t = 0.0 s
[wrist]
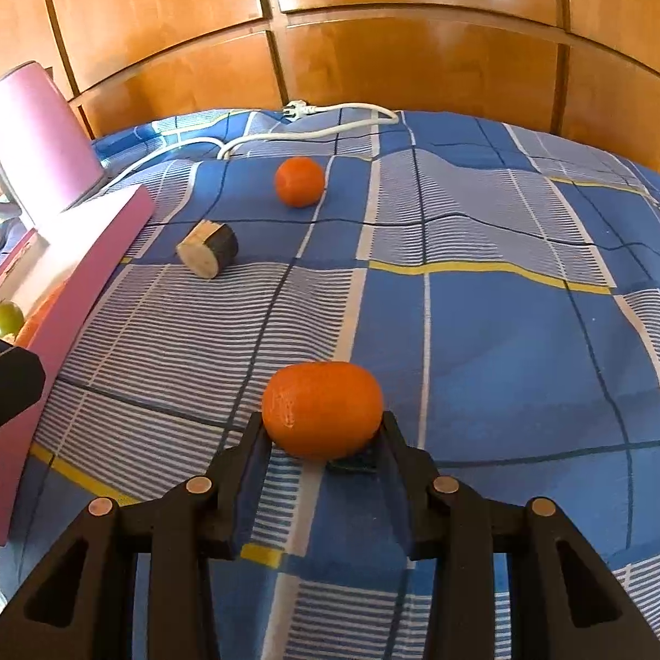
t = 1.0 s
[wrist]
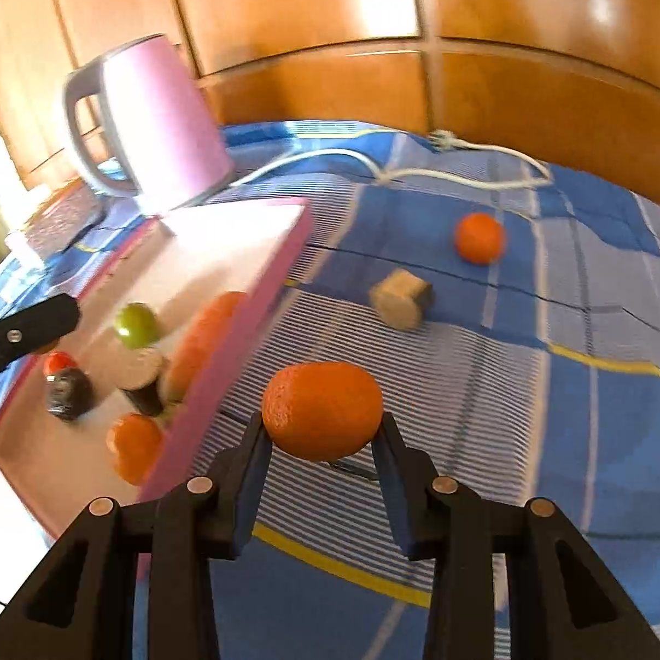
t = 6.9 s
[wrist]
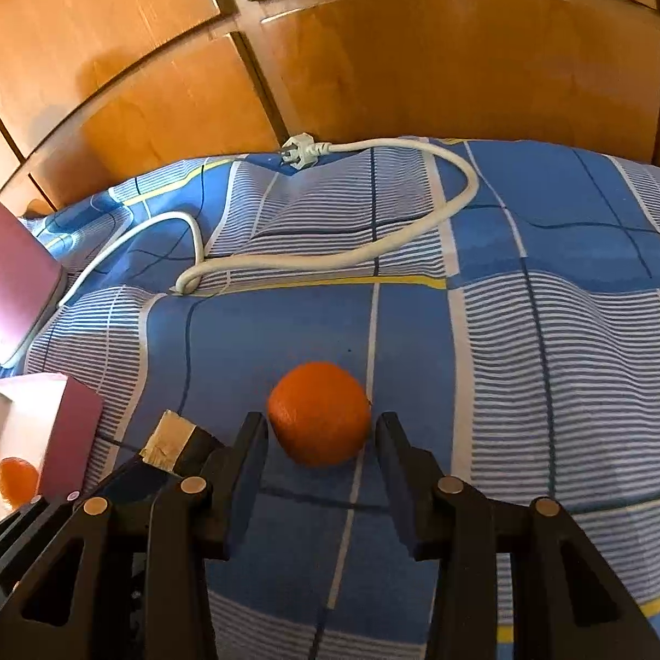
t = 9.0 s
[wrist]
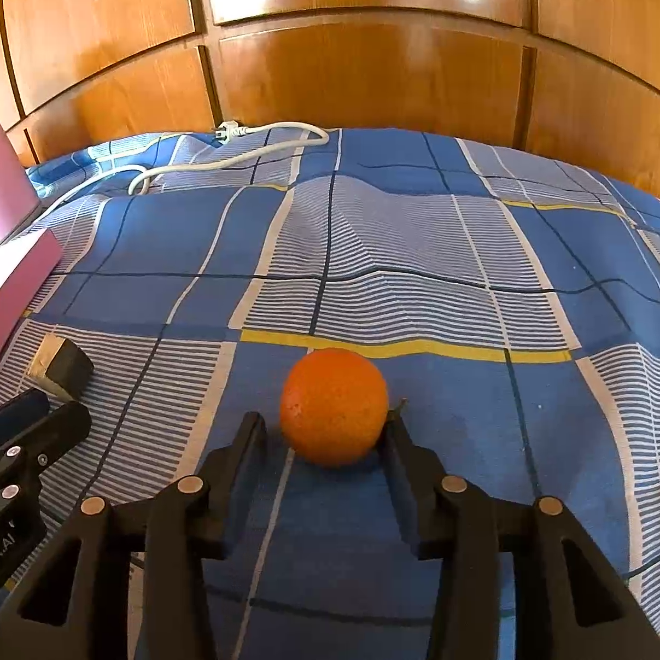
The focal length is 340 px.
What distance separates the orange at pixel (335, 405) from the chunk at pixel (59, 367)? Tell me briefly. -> Somewhere around 12.7 cm.
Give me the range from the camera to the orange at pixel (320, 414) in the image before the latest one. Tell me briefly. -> Around 10.8 cm.
